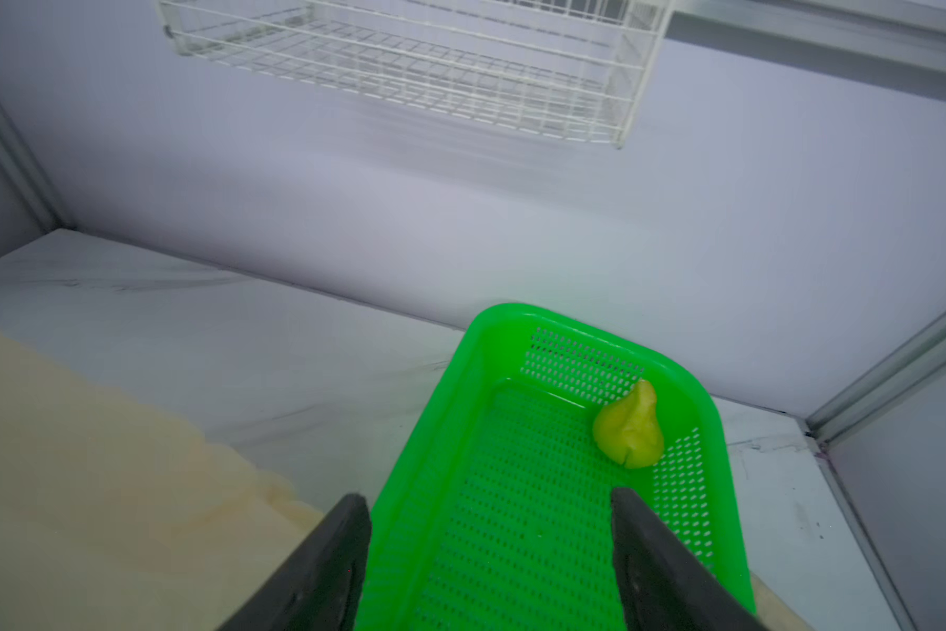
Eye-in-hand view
forward distance from the gripper tips along the gripper's axis to the yellow fruit @ <625, 428>	0.21m
gripper-frame in-plane gripper move to the green basket @ <492, 548>	0.01m to the right, 0.24m down
tool tip to the green basket @ <492, 548> along axis	0.13m
the yellow fruit @ <625, 428> left/right of gripper	right
